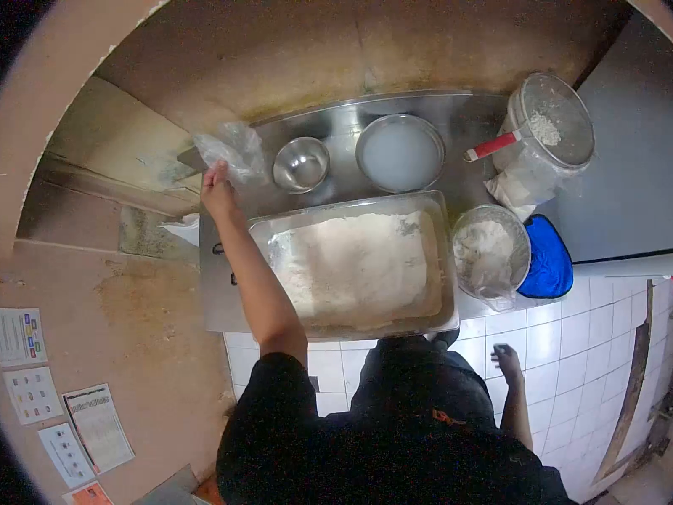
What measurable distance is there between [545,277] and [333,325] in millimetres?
620

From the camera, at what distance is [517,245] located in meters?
0.56

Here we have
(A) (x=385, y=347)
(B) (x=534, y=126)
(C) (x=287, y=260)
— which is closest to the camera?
(B) (x=534, y=126)

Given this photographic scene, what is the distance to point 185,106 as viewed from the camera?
50.9 centimetres

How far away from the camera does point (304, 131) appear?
0.78 metres

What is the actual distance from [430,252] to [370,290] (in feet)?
0.61

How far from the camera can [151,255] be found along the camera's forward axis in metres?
1.14

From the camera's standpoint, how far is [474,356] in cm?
137.6

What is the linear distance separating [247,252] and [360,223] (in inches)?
13.14

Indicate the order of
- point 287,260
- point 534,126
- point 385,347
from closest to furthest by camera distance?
1. point 534,126
2. point 385,347
3. point 287,260

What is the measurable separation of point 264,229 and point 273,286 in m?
0.34

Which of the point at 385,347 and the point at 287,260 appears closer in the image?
the point at 385,347

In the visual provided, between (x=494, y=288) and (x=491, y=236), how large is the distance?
0.15 m

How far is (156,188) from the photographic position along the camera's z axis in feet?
3.25

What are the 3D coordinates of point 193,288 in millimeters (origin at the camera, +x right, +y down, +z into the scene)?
(-920, 223, 1460)

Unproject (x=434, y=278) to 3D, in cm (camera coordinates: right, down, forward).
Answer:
(25.2, 6.8, 63.4)

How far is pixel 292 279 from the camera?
72.9cm

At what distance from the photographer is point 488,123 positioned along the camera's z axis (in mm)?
685

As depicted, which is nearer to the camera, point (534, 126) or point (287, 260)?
point (534, 126)

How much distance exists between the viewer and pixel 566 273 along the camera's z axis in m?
0.53

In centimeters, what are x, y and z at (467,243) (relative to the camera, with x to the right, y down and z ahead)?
(34.7, -2.6, 62.5)

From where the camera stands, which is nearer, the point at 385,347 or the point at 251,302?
the point at 251,302

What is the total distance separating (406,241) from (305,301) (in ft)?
1.05
